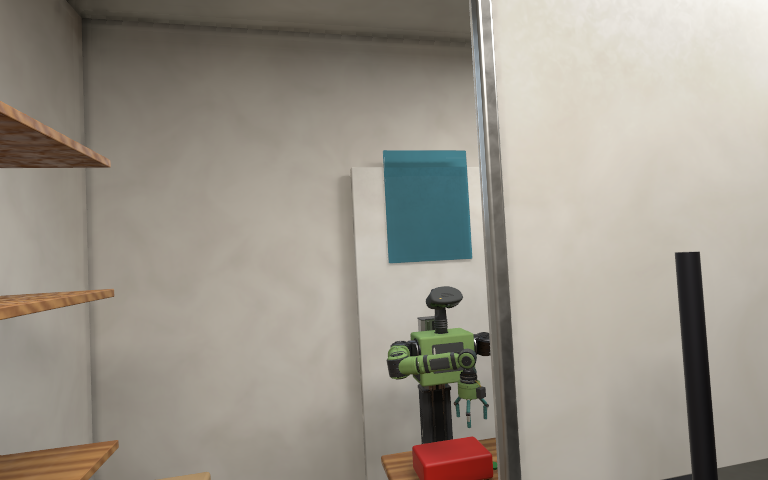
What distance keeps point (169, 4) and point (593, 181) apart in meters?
2.367

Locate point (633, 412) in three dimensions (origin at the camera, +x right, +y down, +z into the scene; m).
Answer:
(0.643, 0.445, 1.056)

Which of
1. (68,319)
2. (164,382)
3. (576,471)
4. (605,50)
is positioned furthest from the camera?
(164,382)

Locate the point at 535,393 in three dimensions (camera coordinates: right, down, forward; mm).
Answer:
(370, 375, 1000)

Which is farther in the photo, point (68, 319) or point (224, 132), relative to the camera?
point (224, 132)

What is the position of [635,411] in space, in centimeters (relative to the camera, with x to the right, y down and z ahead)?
(64.9, 44.3, 105.7)

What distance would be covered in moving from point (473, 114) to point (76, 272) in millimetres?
2533

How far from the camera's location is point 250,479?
7.839 ft

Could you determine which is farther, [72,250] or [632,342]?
[72,250]

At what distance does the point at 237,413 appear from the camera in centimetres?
239.1

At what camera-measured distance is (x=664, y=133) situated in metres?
1.117

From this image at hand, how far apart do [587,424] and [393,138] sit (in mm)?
2041

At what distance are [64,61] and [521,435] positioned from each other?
2673 mm

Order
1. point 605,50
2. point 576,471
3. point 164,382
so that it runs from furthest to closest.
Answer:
point 164,382, point 605,50, point 576,471

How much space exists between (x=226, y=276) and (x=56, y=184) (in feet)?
3.035

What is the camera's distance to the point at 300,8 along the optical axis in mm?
2333

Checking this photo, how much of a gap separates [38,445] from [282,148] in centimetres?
184.9

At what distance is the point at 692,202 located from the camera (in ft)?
3.696

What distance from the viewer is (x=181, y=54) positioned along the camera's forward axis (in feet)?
7.931

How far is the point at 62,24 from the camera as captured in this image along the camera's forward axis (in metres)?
2.113

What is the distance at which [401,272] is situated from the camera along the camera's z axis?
253.1 centimetres

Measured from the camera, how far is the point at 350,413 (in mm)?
2529

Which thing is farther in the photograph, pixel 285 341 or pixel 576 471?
pixel 285 341
